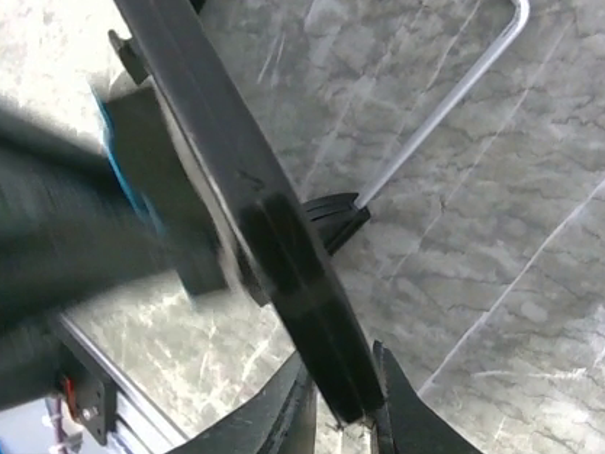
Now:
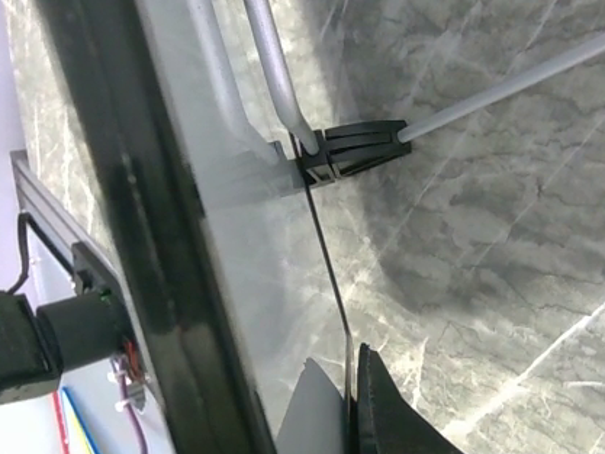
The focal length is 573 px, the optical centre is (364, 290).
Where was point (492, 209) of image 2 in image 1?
[405, 225]
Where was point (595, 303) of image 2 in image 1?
[492, 300]
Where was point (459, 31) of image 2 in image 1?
[373, 75]
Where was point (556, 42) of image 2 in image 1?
[449, 84]
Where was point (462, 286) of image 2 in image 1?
[382, 295]
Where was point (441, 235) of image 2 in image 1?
[364, 251]
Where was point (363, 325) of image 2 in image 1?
hidden
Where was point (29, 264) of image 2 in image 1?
out of view
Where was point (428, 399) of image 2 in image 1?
hidden
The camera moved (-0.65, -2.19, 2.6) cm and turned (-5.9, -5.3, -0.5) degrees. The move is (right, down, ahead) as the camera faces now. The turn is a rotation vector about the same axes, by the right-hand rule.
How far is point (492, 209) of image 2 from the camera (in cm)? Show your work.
Match in image 1: (405, 225)
Lens distortion: small
With the camera's turn undone = (405, 225) rotated by (5.9, 5.3, 0.5) degrees = (461, 164)
Parallax in y = 164 - 209 = -45 px
Pixels from centre = 164 - 290 = -126 px
Depth = (focal length * move down - pixels from centre * move ahead) / parallax = (573 * (-2.19) - (-126) * 2.6) / (-45) = (-1254.87 - (-327.6)) / (-45) = -927.27 / (-45) = 20.6 cm
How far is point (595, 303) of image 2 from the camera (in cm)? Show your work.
Match in image 1: (492, 300)
Lens distortion: small
With the camera's turn undone = (492, 300) rotated by (5.9, 5.3, 0.5) degrees = (550, 242)
Parallax in y = 242 - 303 = -61 px
Pixels from centre = 242 - 290 = -48 px
Depth = (focal length * move down - pixels from centre * move ahead) / parallax = (573 * (-2.19) - (-48) * 2.6) / (-61) = (-1254.87 - (-124.8)) / (-61) = -1130.07 / (-61) = 18.5 cm
